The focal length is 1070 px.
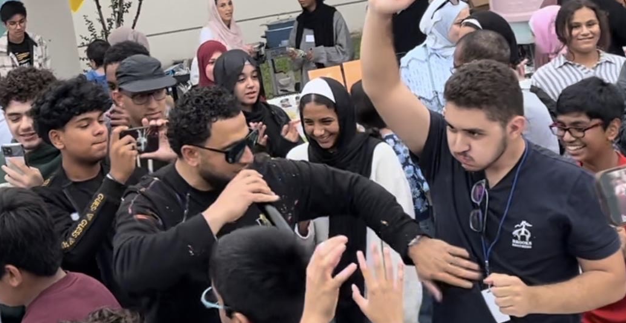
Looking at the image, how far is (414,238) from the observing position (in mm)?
3207

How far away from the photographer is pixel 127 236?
3095mm

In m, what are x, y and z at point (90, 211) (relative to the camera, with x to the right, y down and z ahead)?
(-0.72, 0.16, 3.47)

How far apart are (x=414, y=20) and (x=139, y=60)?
13.8 ft

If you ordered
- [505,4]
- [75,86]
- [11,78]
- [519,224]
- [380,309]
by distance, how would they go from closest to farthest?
[380,309]
[519,224]
[75,86]
[11,78]
[505,4]

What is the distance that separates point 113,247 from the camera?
341cm

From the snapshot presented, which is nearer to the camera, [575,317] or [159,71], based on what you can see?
[575,317]

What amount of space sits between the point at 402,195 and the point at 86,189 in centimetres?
122

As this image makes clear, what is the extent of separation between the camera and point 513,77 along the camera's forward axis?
121 inches

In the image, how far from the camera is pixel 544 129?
4.64 meters

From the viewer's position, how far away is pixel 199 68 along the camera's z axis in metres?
7.63

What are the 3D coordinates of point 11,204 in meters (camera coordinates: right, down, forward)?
(-0.85, 0.12, 3.01)

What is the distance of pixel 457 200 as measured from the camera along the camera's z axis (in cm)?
315

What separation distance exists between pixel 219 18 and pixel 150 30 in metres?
5.08

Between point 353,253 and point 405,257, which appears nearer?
point 405,257

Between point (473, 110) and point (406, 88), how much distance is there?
32 cm

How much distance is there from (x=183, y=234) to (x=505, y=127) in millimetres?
951

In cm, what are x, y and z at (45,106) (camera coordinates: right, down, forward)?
(-95, -20, 378)

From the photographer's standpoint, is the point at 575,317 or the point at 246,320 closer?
the point at 246,320

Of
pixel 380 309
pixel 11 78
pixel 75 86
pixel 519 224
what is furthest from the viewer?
pixel 11 78

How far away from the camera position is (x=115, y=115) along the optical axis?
16.7ft

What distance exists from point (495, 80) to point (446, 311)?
70cm

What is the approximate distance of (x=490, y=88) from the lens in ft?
9.74
